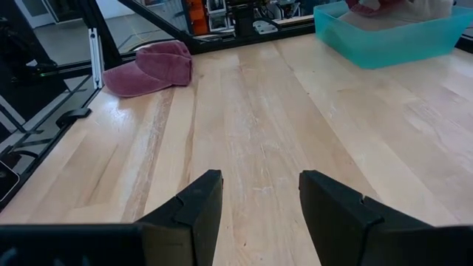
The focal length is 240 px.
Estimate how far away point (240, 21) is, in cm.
61.1
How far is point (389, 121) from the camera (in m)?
0.313
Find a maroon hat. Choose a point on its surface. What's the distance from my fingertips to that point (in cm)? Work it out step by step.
Where the fingertips would meet: pixel (262, 177), depth ≈ 10.9 cm
Maroon hat: pixel (160, 69), depth ≈ 49.0 cm
Forward = object depth − fingertip depth = 49.0 − 10.9 = 38.1 cm
Right of the fingertips ≈ -17.0 cm
Down from the fingertips ≈ -15.2 cm
Distance = √(forward² + right² + down²) = √(38.1² + (-17.0)² + (-15.2)²) = 44.4 cm
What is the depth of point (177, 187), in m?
0.278
